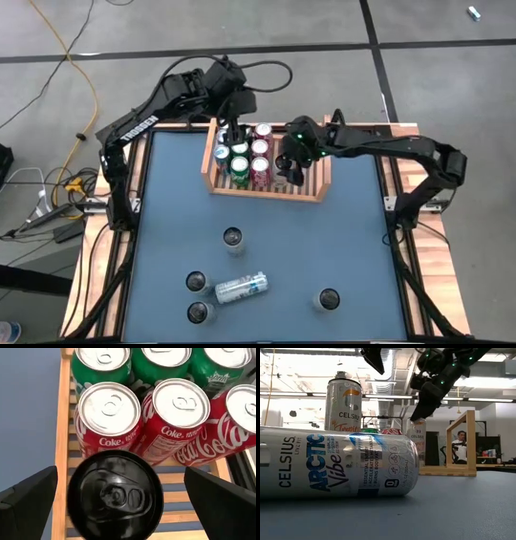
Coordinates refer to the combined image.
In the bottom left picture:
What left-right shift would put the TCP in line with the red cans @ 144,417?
2.6 cm right
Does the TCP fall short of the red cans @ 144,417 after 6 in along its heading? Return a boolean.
false
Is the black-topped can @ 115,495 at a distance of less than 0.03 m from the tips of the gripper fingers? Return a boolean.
true
